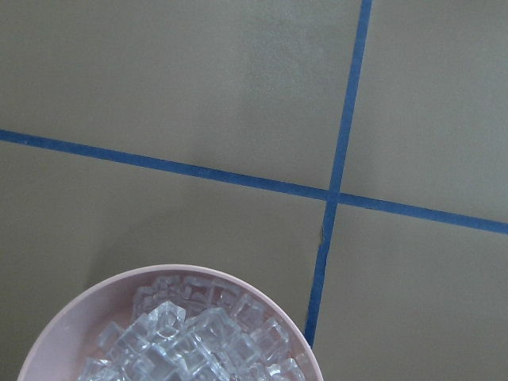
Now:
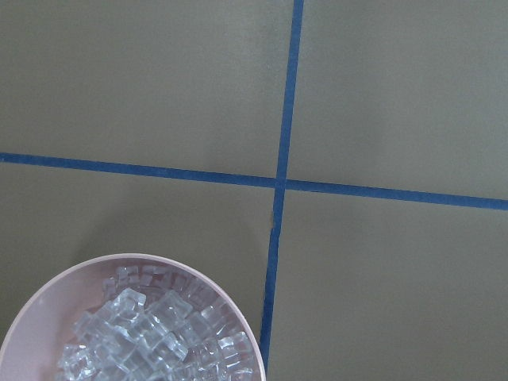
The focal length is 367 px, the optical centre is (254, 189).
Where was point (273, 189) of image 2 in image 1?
[325, 202]
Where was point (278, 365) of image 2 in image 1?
out of view
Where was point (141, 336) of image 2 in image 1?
[180, 356]
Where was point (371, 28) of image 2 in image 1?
[440, 41]
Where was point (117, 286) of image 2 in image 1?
[155, 297]
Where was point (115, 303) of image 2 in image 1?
[151, 317]
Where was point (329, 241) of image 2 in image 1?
[381, 263]
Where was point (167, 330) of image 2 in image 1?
[210, 352]
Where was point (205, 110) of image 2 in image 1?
[258, 110]
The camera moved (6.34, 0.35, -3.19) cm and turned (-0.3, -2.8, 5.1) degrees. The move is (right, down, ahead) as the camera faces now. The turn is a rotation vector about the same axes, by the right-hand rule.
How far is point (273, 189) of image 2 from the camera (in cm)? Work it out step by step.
Same point in image 1: (325, 202)
Lens distortion: small
Corrected for the turn = (325, 202) rotated by (0.3, 2.8, -5.1) degrees = (345, 193)
Parallax in x = 345 - 273 = 72 px
Pixels from centre = 345 - 254 = 91 px
Depth = (focal length * move right - pixels from centre * move ahead) / parallax = (367 * 6.34 - 91 * (-3.19)) / 72 = (2326.78 - (-290.29)) / 72 = 2617.07 / 72 = 36.3 cm
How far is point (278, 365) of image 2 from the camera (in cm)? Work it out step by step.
Same point in image 1: out of view, so can't triangulate
Depth by eye: about 35.5 cm
